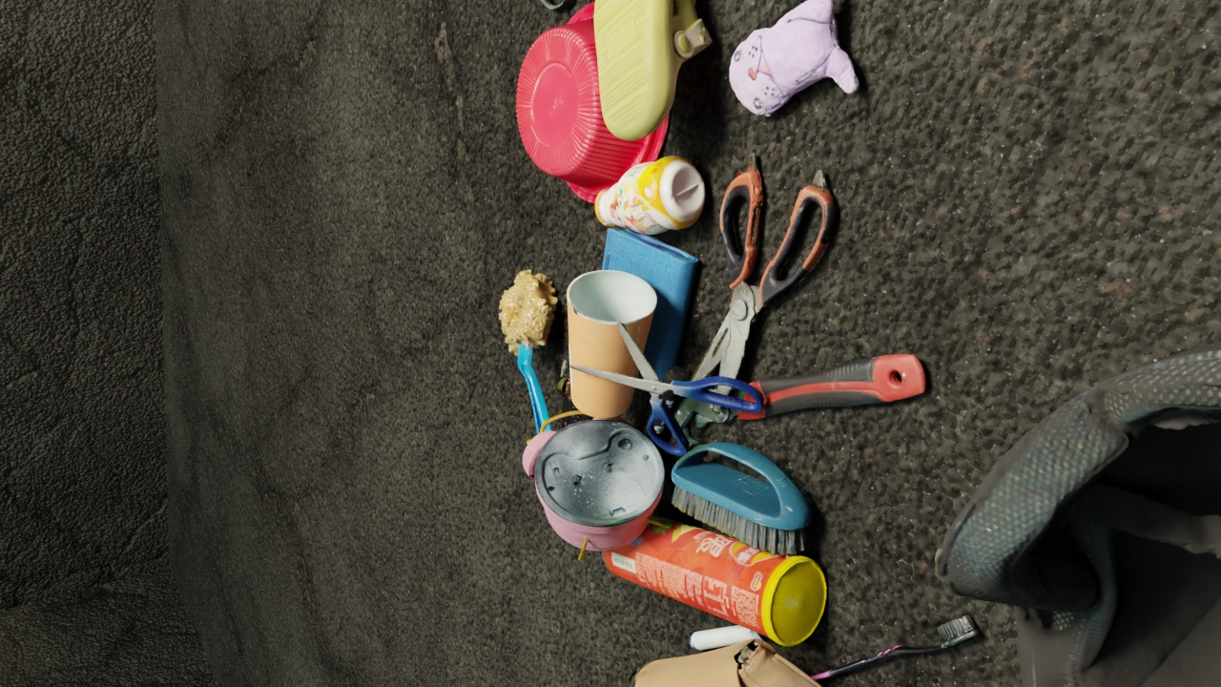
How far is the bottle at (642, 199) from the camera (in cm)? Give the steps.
Edges: (594, 209), (704, 186)
Actual span across the view ≈ 10.0 cm
Span in the image = √((704 - 594)² + (209 - 186)²) = 112 px
Focal length ≈ 880 px
Distance = focal length × actual span / span in the image = 880 × 10.0 / 112 = 78.6 cm
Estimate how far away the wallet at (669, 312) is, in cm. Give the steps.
Edges: (660, 240), (660, 378)
Actual span across the view ≈ 13.0 cm
Span in the image = 378 - 240 = 138 px
Distance = focal length × actual span / span in the image = 880 × 13.0 / 138 = 82.9 cm
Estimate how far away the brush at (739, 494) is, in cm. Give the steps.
Edges: (677, 461), (808, 524)
Actual span across the view ≈ 12.3 cm
Span in the image = √((808 - 677)² + (524 - 461)²) = 145 px
Distance = focal length × actual span / span in the image = 880 × 12.3 / 145 = 74.6 cm
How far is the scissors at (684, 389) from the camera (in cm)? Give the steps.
Edges: (615, 325), (762, 397)
Actual span across the view ≈ 14.0 cm
Span in the image = √((762 - 615)² + (397 - 325)²) = 164 px
Distance = focal length × actual span / span in the image = 880 × 14.0 / 164 = 75.1 cm
